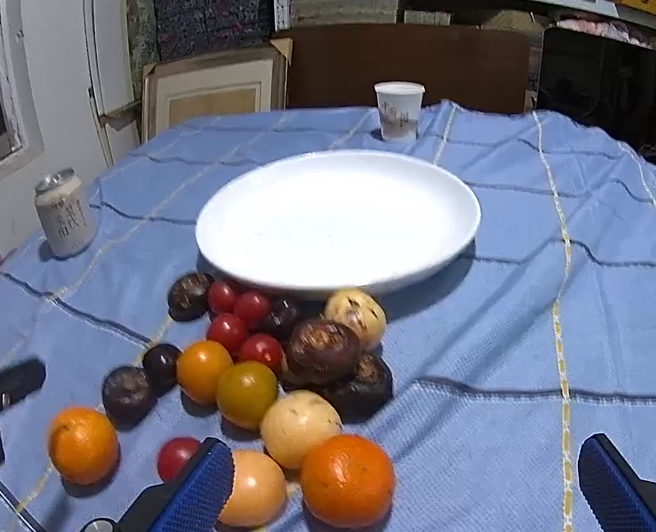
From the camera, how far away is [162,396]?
266 millimetres

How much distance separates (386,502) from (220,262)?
0.218 m

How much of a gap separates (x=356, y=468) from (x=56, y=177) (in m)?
0.466

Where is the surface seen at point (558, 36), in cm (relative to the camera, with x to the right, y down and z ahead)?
(67.3, -75.6, 106.9)

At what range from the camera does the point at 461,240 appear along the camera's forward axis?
324 mm

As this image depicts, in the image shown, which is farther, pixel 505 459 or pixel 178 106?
pixel 178 106

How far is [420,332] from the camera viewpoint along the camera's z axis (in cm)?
29.2

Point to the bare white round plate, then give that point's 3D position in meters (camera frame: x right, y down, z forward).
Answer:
(337, 222), at (0.009, -0.043, 0.417)

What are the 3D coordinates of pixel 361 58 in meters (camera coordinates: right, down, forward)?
(0.087, -0.735, 1.384)

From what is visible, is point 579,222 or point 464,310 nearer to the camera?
point 464,310

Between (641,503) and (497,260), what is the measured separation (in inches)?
12.48

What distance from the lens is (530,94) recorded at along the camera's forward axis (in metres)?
1.270

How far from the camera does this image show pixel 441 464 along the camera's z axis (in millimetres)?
205

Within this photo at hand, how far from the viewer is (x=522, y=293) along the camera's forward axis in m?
0.294

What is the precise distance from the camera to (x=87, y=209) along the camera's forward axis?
0.456m

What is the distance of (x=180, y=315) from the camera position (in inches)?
12.87

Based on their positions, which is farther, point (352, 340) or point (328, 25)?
point (328, 25)

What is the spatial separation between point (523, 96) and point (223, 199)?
1246mm
